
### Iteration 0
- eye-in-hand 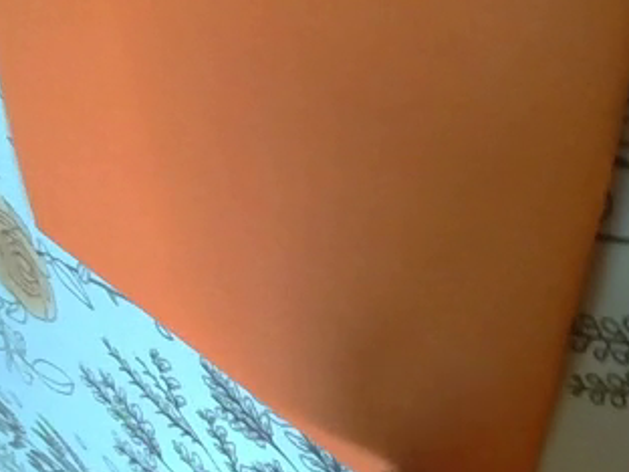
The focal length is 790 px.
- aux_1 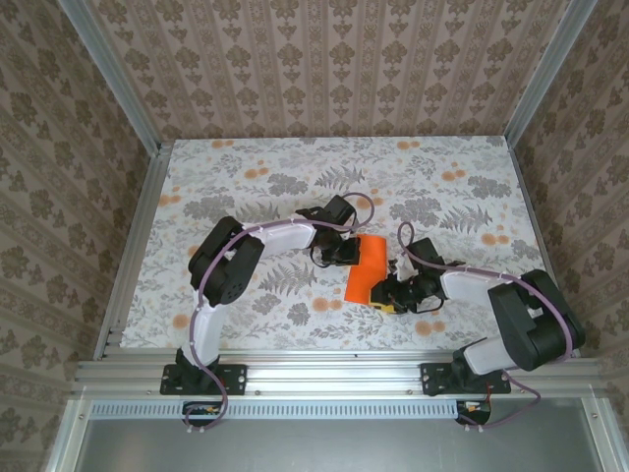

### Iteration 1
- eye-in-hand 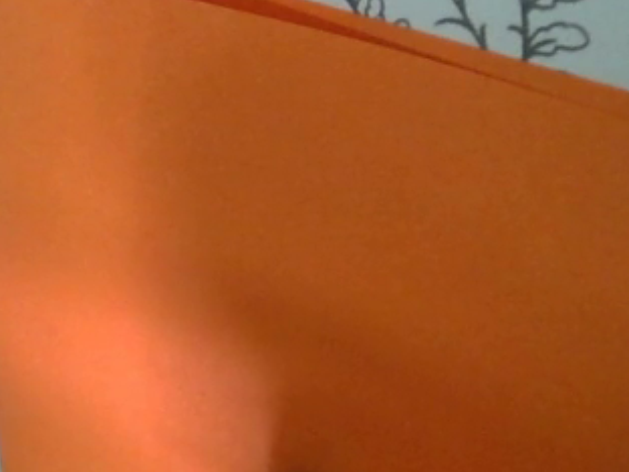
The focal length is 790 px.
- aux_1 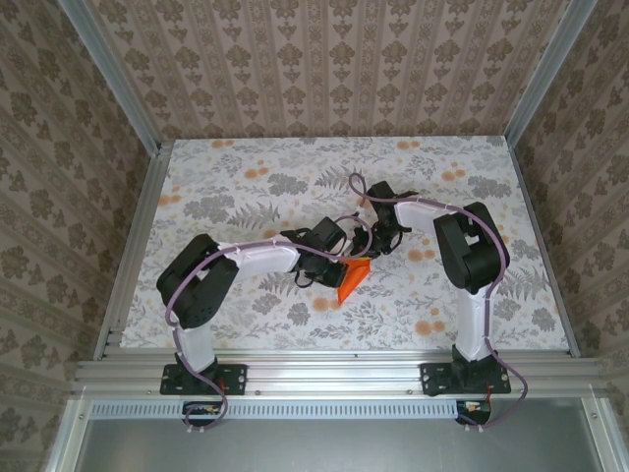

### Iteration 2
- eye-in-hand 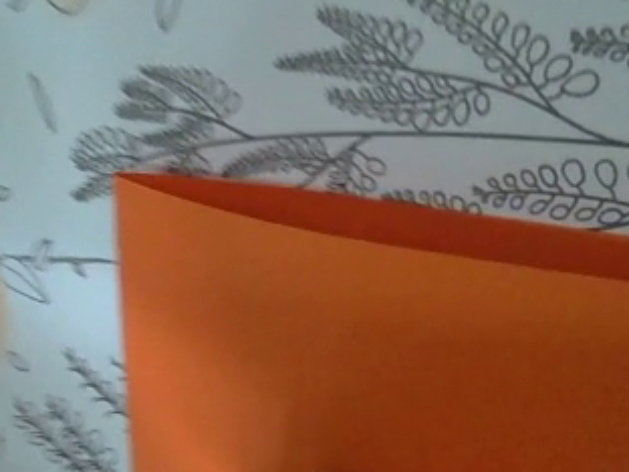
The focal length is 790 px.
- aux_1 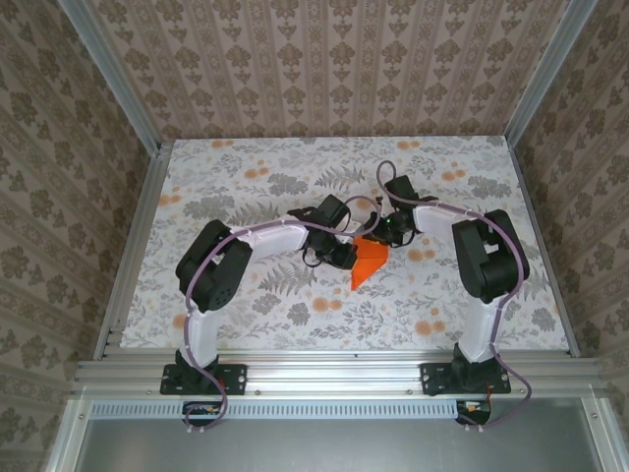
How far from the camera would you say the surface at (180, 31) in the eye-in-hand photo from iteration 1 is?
The distance between the lens and the surface at (180, 31) in the eye-in-hand photo from iteration 1 is 0.072 meters.
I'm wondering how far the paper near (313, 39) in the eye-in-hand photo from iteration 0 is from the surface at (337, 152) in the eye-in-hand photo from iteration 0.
Measured point to point, the surface at (337, 152) in the eye-in-hand photo from iteration 0 and the paper near (313, 39) in the eye-in-hand photo from iteration 0 are 0.011 meters apart.
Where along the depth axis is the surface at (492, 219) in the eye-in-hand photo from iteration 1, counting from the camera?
The surface at (492, 219) in the eye-in-hand photo from iteration 1 lies at roughly 0.064 meters from the camera.
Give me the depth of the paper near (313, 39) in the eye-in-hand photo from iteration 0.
The camera sees the paper near (313, 39) in the eye-in-hand photo from iteration 0 at a depth of 0.071 meters.
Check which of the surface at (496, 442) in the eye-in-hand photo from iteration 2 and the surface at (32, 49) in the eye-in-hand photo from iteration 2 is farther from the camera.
Given the surface at (496, 442) in the eye-in-hand photo from iteration 2 and the surface at (32, 49) in the eye-in-hand photo from iteration 2, the farther one from the lens is the surface at (32, 49) in the eye-in-hand photo from iteration 2.
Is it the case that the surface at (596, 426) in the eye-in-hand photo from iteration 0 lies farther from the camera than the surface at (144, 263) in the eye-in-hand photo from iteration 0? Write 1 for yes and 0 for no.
0
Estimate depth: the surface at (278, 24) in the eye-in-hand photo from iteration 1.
Measured from the camera, the surface at (278, 24) in the eye-in-hand photo from iteration 1 is 0.066 meters away.
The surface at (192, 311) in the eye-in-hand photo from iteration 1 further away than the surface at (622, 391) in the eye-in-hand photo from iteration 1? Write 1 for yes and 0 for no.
1
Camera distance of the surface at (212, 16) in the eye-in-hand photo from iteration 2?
Measured from the camera, the surface at (212, 16) in the eye-in-hand photo from iteration 2 is 0.097 meters away.
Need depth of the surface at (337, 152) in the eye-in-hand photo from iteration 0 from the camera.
The distance from the camera to the surface at (337, 152) in the eye-in-hand photo from iteration 0 is 0.076 meters.
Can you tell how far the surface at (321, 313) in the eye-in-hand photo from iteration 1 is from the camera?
Along the camera's viewing axis, the surface at (321, 313) in the eye-in-hand photo from iteration 1 is 0.078 meters out.
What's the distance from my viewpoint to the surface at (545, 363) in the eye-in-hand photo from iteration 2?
The distance between the camera and the surface at (545, 363) in the eye-in-hand photo from iteration 2 comes out to 0.082 meters.
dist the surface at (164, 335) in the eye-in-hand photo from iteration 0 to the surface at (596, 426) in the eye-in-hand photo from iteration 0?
Straight-line distance, the surface at (164, 335) in the eye-in-hand photo from iteration 0 to the surface at (596, 426) in the eye-in-hand photo from iteration 0: 0.071 meters.
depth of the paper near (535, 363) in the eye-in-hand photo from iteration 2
The picture puts the paper near (535, 363) in the eye-in-hand photo from iteration 2 at a depth of 0.083 meters.
